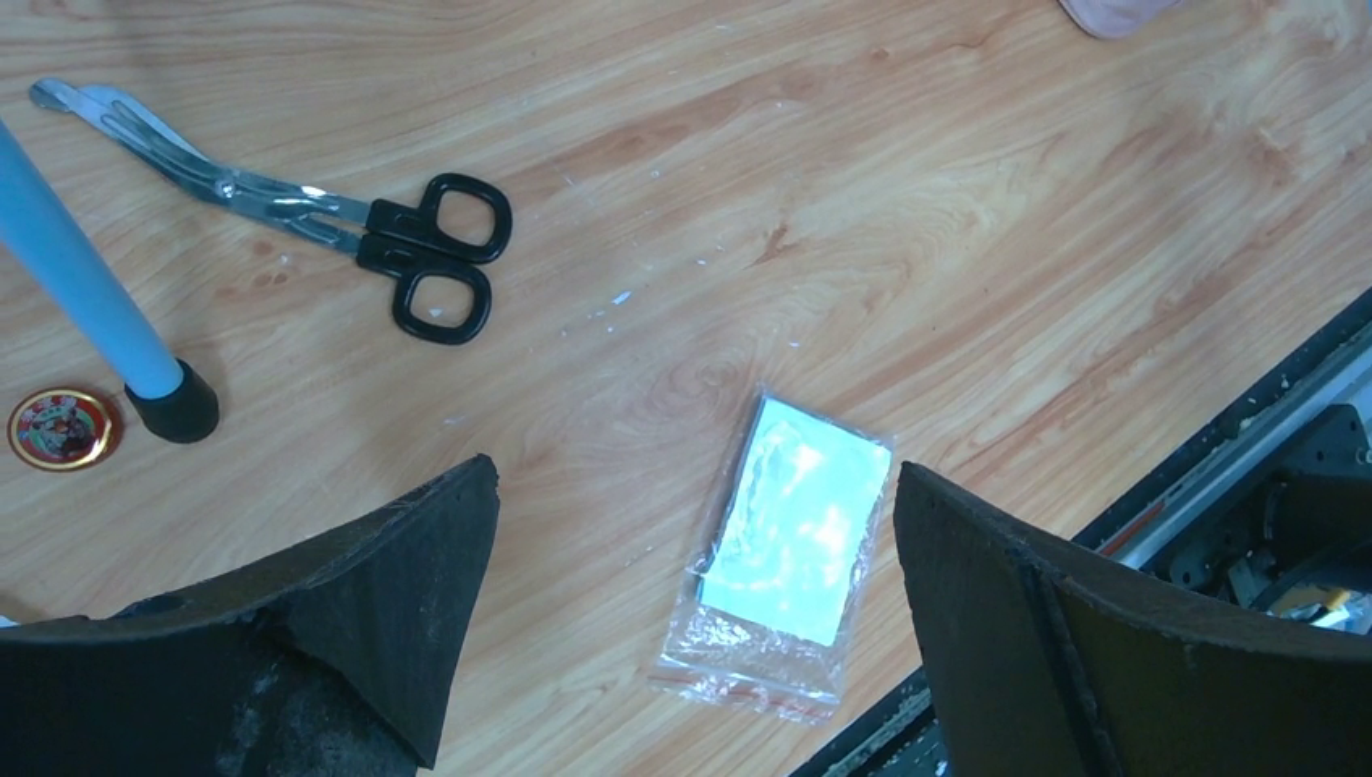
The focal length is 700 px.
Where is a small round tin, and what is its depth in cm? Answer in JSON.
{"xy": [62, 428], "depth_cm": 20.9}
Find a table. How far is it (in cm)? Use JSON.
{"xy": [693, 479], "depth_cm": 28.7}
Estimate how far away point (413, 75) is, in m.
0.254
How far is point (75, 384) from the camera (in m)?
0.215
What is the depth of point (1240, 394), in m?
0.415
